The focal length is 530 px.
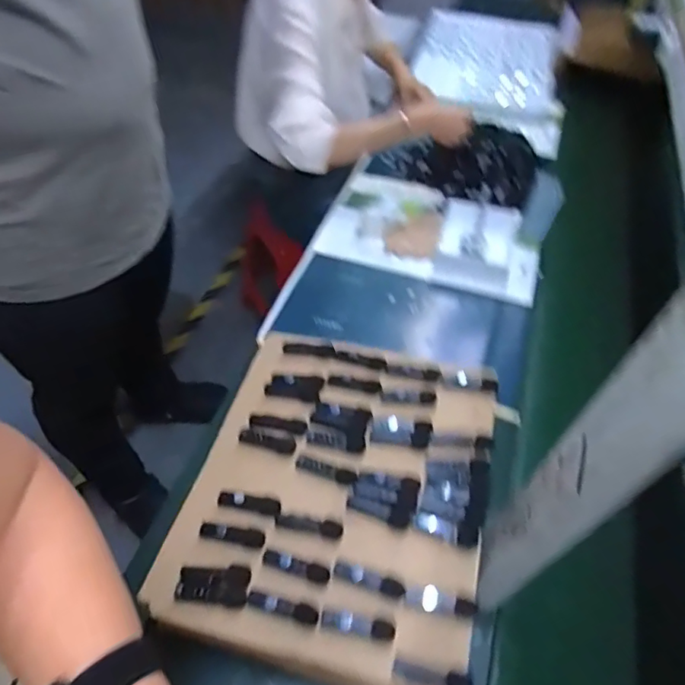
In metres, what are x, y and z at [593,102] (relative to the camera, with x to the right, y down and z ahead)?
(0.582, -0.557, 1.219)

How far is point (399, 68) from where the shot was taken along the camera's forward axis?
1259 millimetres

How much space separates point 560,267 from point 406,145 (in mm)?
435

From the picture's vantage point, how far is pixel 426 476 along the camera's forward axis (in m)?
0.541

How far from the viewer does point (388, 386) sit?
24.37 inches

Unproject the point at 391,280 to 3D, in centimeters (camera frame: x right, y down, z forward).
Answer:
(8.7, -10.9, 92.6)

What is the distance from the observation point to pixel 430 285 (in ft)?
3.029

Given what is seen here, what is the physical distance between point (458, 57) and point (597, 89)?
358 mm

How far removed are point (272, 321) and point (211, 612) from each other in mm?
474

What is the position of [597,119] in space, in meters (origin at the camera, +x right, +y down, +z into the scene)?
(0.577, -0.505, 1.187)

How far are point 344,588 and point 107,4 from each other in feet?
2.156

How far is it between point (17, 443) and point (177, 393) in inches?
46.91

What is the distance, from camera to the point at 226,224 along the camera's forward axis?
2047 millimetres

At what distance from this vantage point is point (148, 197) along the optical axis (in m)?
0.774

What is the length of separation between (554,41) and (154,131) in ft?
3.881

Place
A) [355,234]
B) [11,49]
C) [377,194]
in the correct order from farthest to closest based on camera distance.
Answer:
1. [377,194]
2. [355,234]
3. [11,49]

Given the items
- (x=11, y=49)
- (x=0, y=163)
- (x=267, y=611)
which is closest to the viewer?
(x=267, y=611)

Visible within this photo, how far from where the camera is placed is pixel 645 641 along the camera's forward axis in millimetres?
586

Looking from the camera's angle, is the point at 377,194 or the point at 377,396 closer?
the point at 377,396

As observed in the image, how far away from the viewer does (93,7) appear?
0.565 metres

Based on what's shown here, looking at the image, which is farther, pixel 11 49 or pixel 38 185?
pixel 38 185

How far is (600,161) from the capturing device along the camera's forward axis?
114.2 cm
